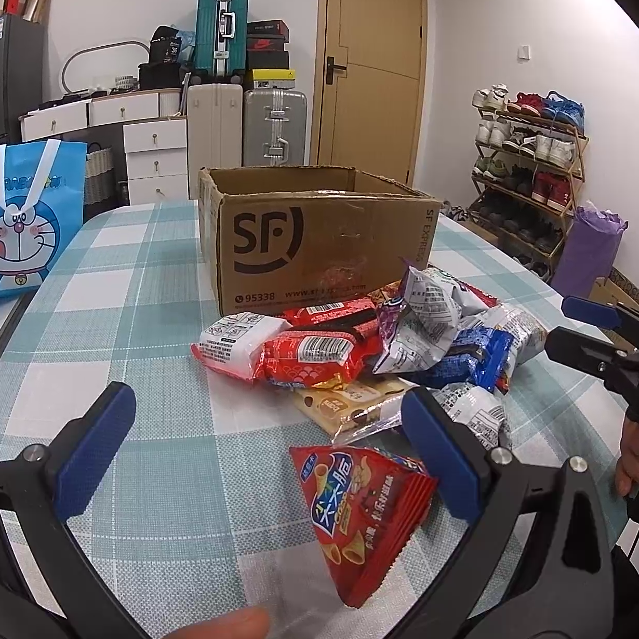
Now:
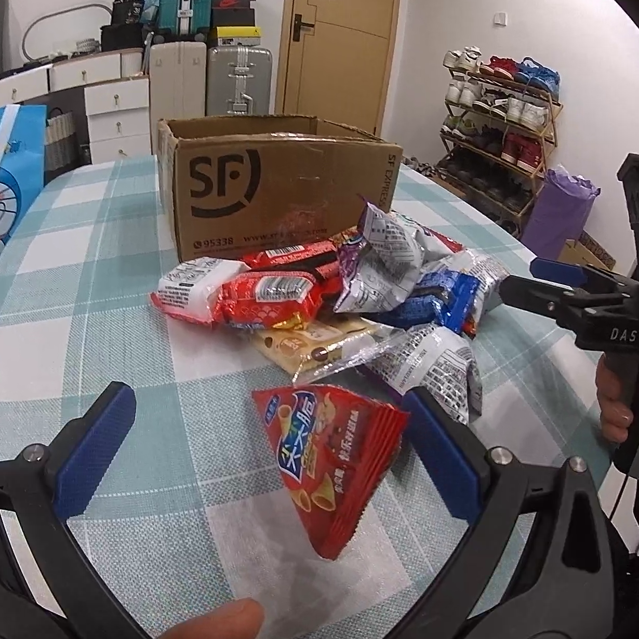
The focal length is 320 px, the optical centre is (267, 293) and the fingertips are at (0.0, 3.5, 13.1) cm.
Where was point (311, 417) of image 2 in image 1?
[347, 478]
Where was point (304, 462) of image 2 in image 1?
[337, 518]
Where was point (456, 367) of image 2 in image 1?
[488, 427]
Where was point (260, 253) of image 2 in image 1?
[301, 309]
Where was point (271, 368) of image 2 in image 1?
[309, 424]
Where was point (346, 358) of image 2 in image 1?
[384, 420]
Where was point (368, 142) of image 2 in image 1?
[407, 197]
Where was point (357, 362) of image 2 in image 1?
[394, 423]
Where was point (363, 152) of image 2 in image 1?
[403, 209]
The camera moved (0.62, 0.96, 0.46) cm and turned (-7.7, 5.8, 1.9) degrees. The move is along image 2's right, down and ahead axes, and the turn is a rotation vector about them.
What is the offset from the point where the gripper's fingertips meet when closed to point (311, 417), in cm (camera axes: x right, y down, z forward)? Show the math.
Match in image 1: (347, 478)
Lens distortion: too large to triangulate
Depth ≈ 11.5 cm
Right of the camera ≈ 1.7 cm
Down from the camera ≈ 4.8 cm
Offset = (right, down, depth) − fingertips = (1.7, 4.8, 11.5) − (0.0, 3.5, 13.1) = (1.7, 1.3, -1.6) cm
Between the fingers? yes
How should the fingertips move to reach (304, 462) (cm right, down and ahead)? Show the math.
Match in image 1: (337, 518)
Lens distortion: too large to triangulate
Depth ≈ 11.5 cm
Right of the camera ≈ 1.5 cm
Down from the camera ≈ 6.8 cm
Offset = (right, down, depth) − fingertips = (1.5, 6.8, 11.5) − (0.0, 3.5, 13.1) = (1.5, 3.3, -1.6) cm
Between the fingers? no
